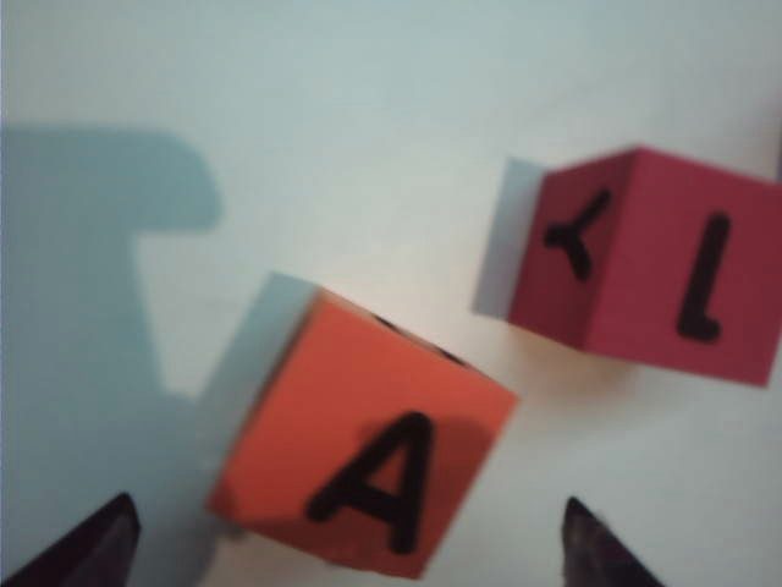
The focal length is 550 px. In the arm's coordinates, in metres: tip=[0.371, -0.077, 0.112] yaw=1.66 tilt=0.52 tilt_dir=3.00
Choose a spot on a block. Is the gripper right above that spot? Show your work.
Block: at (653, 262)
Where the gripper would land: (342, 466)
Offset right in the picture ~ 0.072 m
Offset up in the picture ~ 0.047 m
Picture right, in the arm's axes = (cos(yaw), sin(yaw)) = (cos(1.66), sin(1.66)) = (-0.089, 0.996)
Picture up, in the arm's axes = (-sin(yaw), cos(yaw)) = (-0.996, -0.089)
Move = offset right * picture right + offset up * picture up = 0.072 * (-0.089, 0.996) + 0.047 * (-0.996, -0.089) = (-0.053, 0.068) m
New position = tip + move = (0.371, -0.077) + (-0.053, 0.068) = (0.318, -0.009) m
Length of the move = sqrt((-0.053)**2 + 0.068**2) = 0.086 m
Lined up (within 0.02 m)? 0.086 >= 0.02, so no
